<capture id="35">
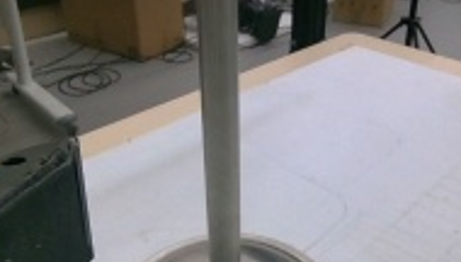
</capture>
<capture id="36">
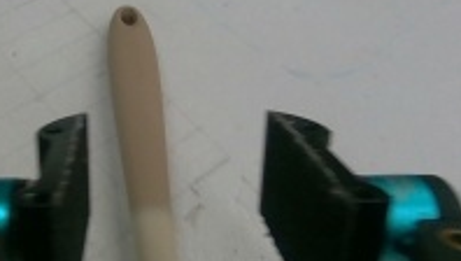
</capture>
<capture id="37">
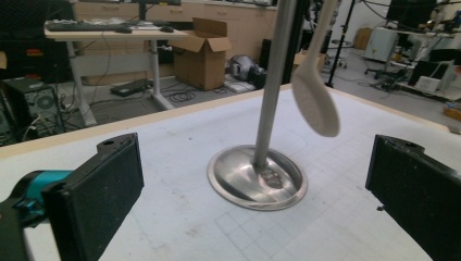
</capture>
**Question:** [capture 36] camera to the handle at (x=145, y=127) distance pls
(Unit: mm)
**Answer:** 215 mm.

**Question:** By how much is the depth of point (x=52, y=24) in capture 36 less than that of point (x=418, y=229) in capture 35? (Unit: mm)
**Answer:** 155 mm.

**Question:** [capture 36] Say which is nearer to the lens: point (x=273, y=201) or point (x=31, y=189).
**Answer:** Point (x=31, y=189).

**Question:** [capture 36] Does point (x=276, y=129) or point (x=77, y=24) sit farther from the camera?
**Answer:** Point (x=77, y=24).

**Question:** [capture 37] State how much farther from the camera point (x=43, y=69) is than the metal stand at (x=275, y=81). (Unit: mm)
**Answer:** 1806 mm.

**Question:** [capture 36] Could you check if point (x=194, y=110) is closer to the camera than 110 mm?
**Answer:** No.

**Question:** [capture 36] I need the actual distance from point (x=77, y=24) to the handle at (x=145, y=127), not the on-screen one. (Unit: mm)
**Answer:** 81 mm.

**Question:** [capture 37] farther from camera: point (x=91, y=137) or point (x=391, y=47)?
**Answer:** Point (x=391, y=47).

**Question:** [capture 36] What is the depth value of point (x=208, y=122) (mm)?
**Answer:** 237 mm.

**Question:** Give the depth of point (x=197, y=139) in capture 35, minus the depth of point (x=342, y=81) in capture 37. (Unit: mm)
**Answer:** -2671 mm.

